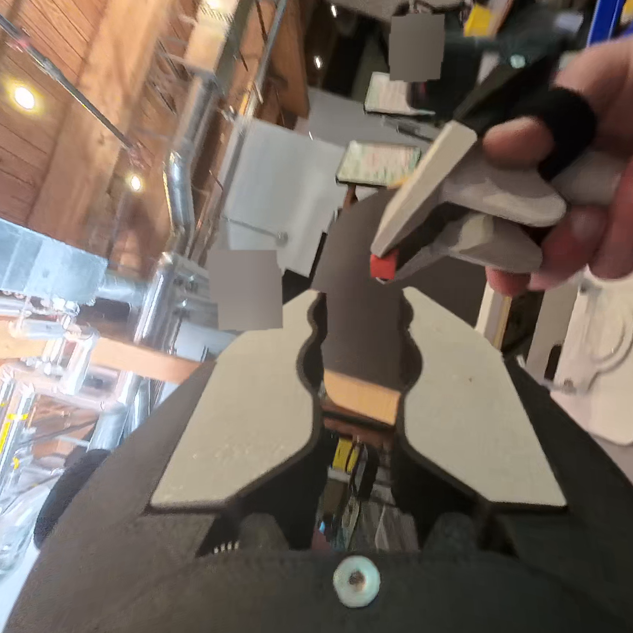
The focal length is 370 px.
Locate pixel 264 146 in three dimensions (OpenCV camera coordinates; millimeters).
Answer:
(-616, -2175, 4937)

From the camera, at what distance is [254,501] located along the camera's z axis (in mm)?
65

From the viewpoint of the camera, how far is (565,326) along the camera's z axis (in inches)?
19.90

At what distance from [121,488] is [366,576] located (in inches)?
1.76

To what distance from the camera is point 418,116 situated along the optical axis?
5.099ft

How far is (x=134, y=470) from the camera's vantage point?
0.071m

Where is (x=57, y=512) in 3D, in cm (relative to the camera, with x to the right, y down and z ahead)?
(-98.5, 76.5, 156.0)

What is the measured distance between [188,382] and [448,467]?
60mm

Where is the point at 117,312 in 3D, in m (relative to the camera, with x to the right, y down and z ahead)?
(-1.791, -0.028, 3.673)

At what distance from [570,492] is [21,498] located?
11.532ft

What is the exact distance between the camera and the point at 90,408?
10.042 feet

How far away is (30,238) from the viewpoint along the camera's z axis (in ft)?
6.561

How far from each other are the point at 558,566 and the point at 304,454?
0.044 meters

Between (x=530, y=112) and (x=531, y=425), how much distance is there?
5.17 inches

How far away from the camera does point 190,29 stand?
3971 millimetres

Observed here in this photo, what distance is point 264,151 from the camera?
4935 millimetres

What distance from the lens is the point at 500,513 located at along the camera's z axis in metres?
0.057
